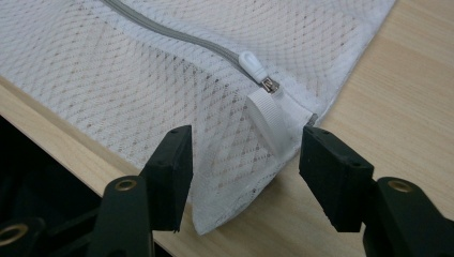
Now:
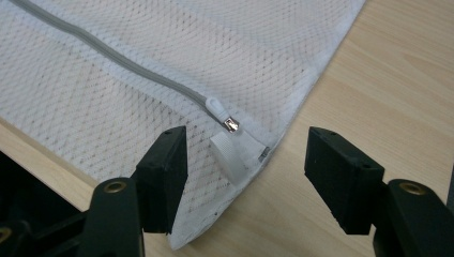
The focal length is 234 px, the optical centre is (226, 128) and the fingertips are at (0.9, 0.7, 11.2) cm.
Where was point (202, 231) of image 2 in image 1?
[237, 212]
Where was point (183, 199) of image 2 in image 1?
[213, 172]
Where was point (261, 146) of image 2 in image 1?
[307, 112]
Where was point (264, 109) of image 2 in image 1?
[308, 71]
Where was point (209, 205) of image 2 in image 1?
[245, 179]
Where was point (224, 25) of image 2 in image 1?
out of view
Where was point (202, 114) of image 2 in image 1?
[235, 71]
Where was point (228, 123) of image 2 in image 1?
[266, 84]
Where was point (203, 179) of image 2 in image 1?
[238, 147]
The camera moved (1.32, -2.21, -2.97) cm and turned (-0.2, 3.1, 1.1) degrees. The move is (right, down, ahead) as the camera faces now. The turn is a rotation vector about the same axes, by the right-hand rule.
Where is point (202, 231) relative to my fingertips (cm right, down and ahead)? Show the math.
In image 1: (237, 212)
Lens distortion: small
Without the rotation = (237, 212) rotated by (0.2, -3.1, -1.1) degrees = (226, 211)
Disparity in x = 226 - 202 = 24 px
Pixels from centre = 226 - 226 = 0 px
Depth = (focal length × move right - pixels from centre × move ahead) / disparity = (234 × 1.32 - 0 × (-2.97)) / 24 = (308.88 - 0) / 24 = 308.88 / 24 = 12.9 cm
Right of the camera = (x - centre x) × depth / focal length = (202 - 226) × 12.9 / 234 = -1.3 cm
Down from the camera = (y - centre y) × depth / focal length = (231 - 128) × 12.9 / 234 = 5.7 cm
Offset = (right, down, depth) - fingertips = (-1.3, 5.7, 12.9) - (0.9, 0.7, 11.2) = (-2.2, 5.0, 1.7) cm
Between the fingers? no
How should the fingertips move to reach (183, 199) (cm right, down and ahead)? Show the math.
In image 1: (213, 172)
Lens distortion: small
Without the rotation = (213, 172) rotated by (0.2, -3.1, -1.1) degrees = (201, 172)
Disparity in y = 172 - 199 = -27 px
Pixels from centre = 172 - 128 = 44 px
Depth = (focal length × move down - pixels from centre × move ahead) / disparity = (234 × (-2.21) - 44 × (-2.97)) / (-27) = (-517.14 - (-130.68)) / (-27) = -386.46 / (-27) = 14.3 cm
Right of the camera = (x - centre x) × depth / focal length = (183 - 226) × 14.3 / 234 = -2.6 cm
Down from the camera = (y - centre y) × depth / focal length = (199 - 128) × 14.3 / 234 = 4.3 cm
Offset = (right, down, depth) - fingertips = (-2.6, 4.3, 14.3) - (0.9, 0.7, 11.2) = (-3.5, 3.6, 3.1) cm
Between the fingers? no
